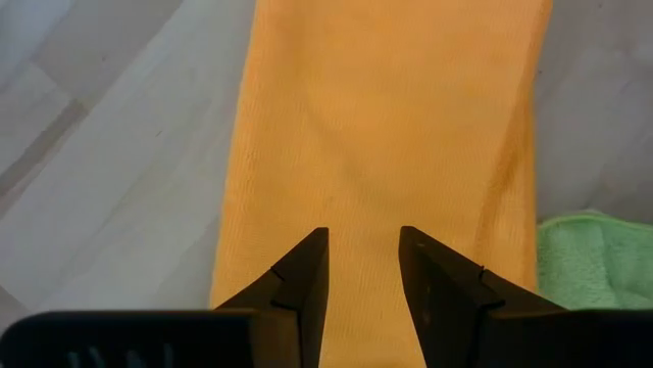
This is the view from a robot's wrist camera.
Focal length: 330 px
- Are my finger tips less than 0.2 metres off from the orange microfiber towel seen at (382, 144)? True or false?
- True
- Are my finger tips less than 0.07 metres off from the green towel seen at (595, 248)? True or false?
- False
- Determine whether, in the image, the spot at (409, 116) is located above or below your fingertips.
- Above
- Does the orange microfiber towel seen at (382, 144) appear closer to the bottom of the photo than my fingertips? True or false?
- False
